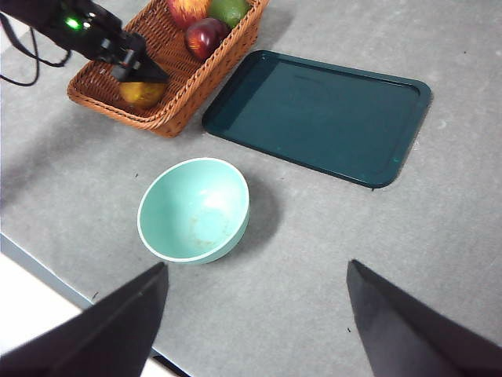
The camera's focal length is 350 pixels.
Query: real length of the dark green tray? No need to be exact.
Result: around 268 mm
